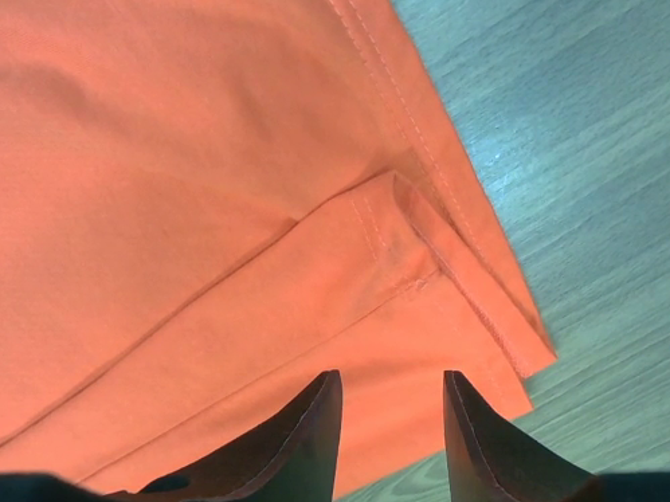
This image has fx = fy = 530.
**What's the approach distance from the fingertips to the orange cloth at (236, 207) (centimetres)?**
8.3cm.

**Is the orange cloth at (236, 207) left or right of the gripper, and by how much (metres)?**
Left by 0.061m.

